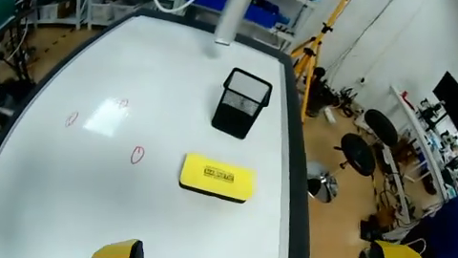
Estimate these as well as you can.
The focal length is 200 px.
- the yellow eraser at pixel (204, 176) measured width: 5.3 centimeters
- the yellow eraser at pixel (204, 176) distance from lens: 28.5 centimeters
